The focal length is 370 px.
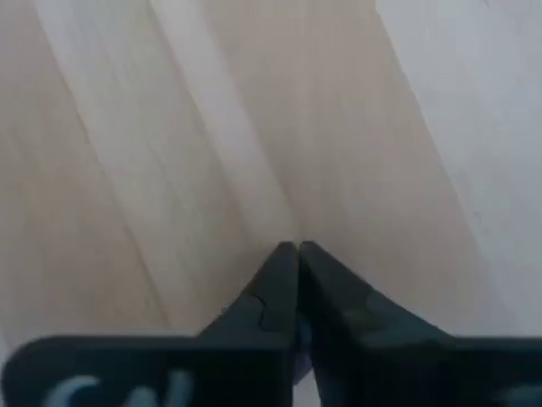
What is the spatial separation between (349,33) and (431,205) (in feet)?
0.189

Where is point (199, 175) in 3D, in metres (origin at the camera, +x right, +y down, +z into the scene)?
(-0.021, -0.008, 0.108)

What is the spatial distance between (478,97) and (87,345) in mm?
123

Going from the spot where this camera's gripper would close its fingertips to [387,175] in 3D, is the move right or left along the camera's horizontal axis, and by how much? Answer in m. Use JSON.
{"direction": "right", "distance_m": 0.029}

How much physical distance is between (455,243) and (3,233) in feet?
0.445

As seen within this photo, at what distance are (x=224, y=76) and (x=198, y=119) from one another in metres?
0.015

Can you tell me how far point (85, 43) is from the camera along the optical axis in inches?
4.07

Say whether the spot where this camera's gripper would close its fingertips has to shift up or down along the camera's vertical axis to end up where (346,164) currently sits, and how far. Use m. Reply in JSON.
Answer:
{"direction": "up", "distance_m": 0.030}

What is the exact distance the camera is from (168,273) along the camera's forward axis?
10.8cm

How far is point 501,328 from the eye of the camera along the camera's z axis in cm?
11.8

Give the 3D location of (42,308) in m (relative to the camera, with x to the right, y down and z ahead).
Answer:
(-0.068, 0.031, 0.105)

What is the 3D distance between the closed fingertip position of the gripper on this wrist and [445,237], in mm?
49

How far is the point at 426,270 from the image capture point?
11.5 cm

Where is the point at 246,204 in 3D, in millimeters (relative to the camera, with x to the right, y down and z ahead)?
(-7, 0, 109)

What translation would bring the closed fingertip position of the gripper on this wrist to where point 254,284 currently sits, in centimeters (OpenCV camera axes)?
(-0.9, -0.2, -3.2)

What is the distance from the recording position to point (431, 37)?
0.112 meters

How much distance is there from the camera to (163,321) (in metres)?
0.108

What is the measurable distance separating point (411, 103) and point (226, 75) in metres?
0.056

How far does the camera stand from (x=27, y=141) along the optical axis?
0.103 metres

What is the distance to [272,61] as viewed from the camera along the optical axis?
0.355ft

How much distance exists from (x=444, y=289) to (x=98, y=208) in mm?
108

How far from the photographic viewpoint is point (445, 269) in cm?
11.5
